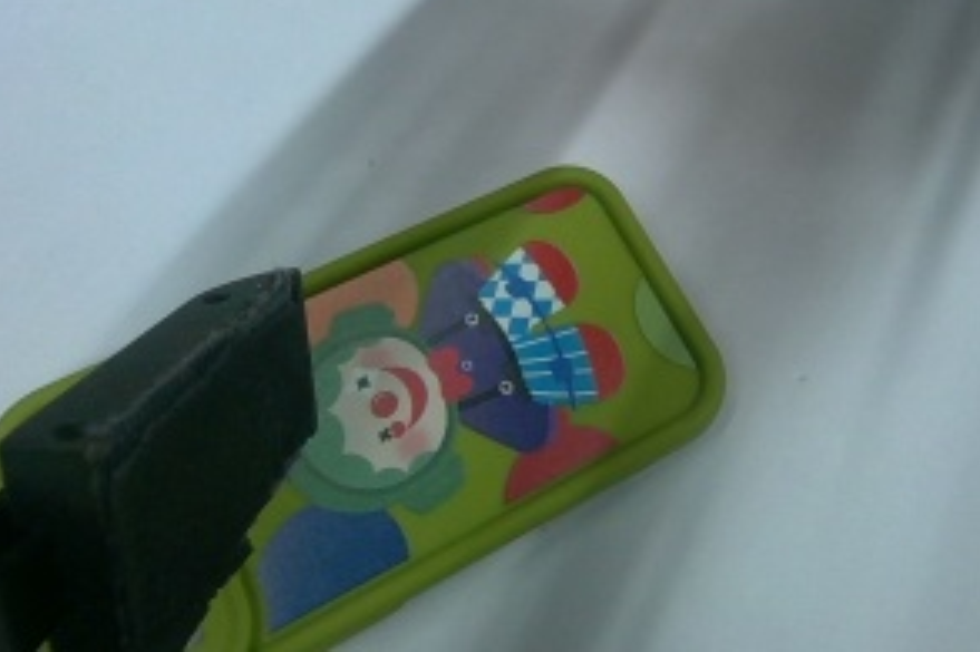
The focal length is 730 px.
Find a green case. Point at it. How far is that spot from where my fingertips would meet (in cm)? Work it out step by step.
Where the fingertips would meet: pixel (653, 299), depth ≈ 11.4 cm
Green case: pixel (469, 386), depth ≈ 16.3 cm
Forward = object depth − fingertip depth = 16.3 − 11.4 = 4.9 cm
Right of the fingertips ≈ -3.7 cm
Down from the fingertips ≈ 2.3 cm
Total distance = √(forward² + right² + down²) = √(4.9² + (-3.7)² + 2.3²) = 6.6 cm
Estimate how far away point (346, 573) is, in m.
0.146
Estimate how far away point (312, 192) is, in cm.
19.2
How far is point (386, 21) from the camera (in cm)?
21.7
